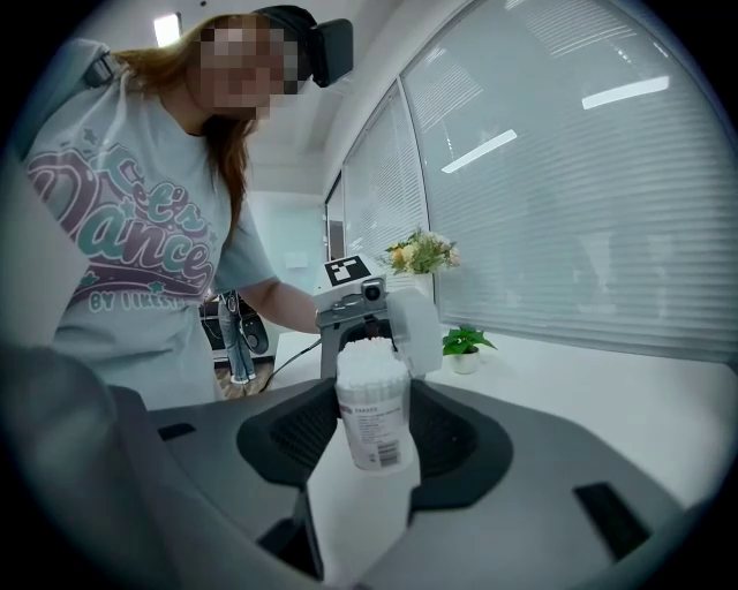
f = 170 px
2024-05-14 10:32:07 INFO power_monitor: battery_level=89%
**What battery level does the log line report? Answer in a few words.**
89%

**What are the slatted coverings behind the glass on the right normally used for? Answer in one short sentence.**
They are used to block light and give privacy.

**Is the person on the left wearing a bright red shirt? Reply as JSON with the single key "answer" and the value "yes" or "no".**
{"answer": "no"}

**how far away is the little potted plant at (466,346) from the camera in this shot
(in centimetres) Format: JSON**
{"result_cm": 31.0}

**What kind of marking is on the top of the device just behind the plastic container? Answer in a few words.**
A black and white square marker

